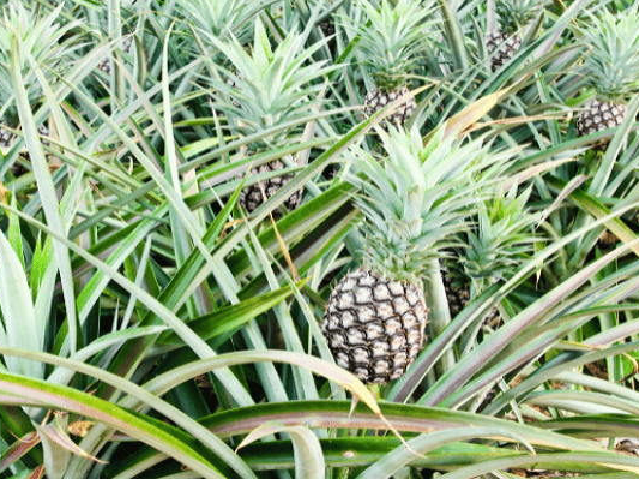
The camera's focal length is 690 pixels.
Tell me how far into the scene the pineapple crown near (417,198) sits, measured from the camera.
About 816 millimetres.
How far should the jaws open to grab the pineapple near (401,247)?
About 106 millimetres.
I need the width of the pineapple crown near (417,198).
About 194 millimetres.
